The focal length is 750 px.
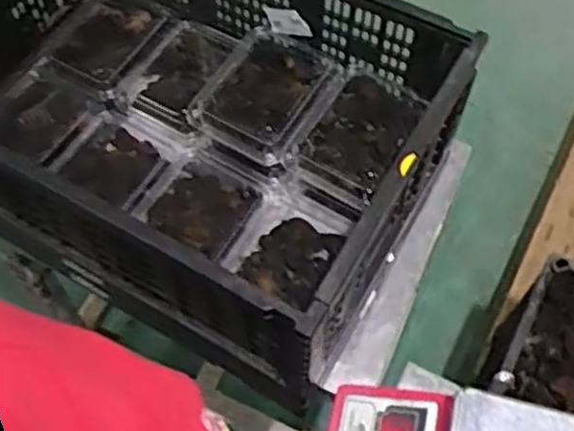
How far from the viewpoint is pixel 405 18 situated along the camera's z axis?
82.8 cm

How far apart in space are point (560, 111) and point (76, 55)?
114.8 cm

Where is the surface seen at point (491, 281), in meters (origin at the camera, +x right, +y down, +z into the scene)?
(0.421, 0.134, 1.566)

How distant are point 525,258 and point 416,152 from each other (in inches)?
30.57

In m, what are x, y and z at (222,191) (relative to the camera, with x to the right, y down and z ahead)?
(-0.078, -0.030, 0.907)

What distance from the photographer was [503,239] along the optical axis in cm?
158.5

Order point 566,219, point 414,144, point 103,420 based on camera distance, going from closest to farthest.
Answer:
point 103,420
point 414,144
point 566,219

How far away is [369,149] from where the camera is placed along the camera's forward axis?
88.1 cm

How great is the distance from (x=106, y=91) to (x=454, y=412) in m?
0.648

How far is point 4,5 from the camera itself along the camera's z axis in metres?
0.958

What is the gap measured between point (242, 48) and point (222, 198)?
21.5 cm

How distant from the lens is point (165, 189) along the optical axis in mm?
918

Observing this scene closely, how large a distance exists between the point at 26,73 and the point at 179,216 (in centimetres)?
32.3

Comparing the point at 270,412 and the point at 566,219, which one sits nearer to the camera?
the point at 270,412

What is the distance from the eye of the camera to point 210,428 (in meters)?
0.458

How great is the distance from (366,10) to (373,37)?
0.039m

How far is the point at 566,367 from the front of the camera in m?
1.039

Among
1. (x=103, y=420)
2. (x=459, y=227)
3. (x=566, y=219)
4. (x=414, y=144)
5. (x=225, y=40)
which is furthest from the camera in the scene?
(x=459, y=227)

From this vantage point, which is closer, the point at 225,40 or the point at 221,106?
the point at 221,106

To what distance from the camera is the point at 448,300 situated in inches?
62.67

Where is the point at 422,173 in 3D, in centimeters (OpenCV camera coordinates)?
(15.9, -5.0, 88.1)

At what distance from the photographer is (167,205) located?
901mm
